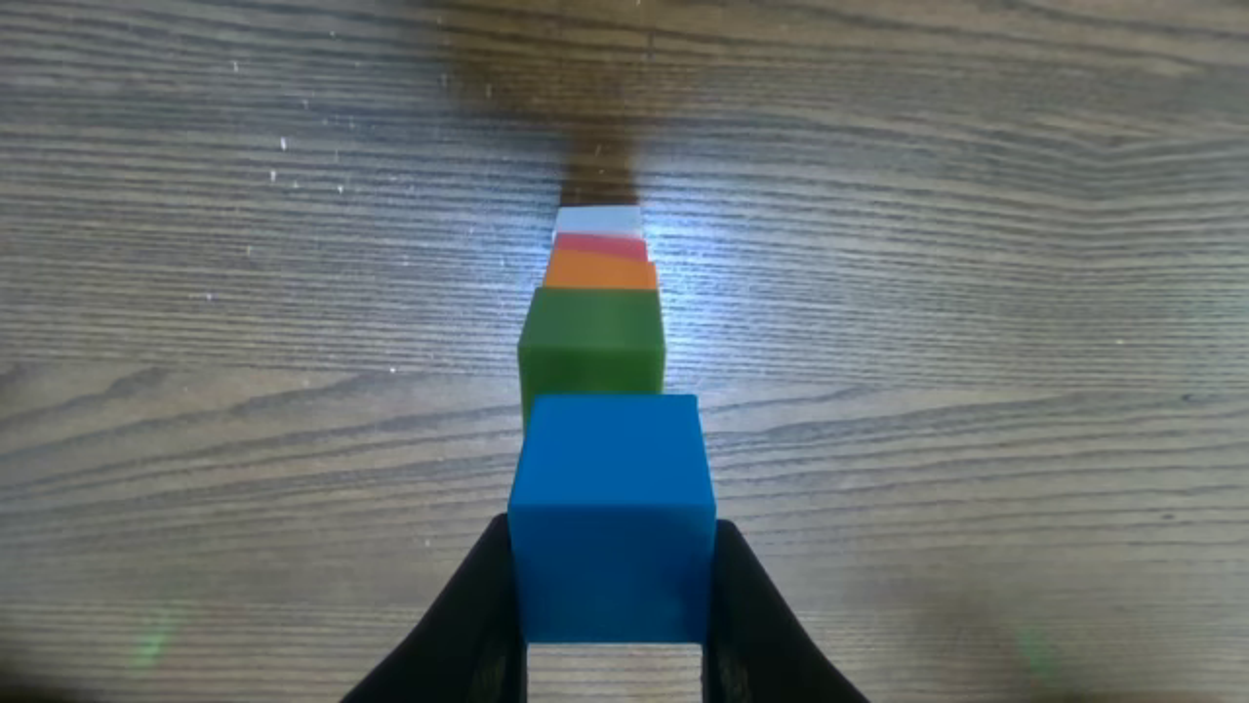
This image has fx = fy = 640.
- camera-to-blue cube located at (613, 500) distance: 8.0 cm
- gripper opening for the blue cube located at (613, 500): 2.6 cm
- the green cube located at (582, 362) depth (from camera): 11.7 cm
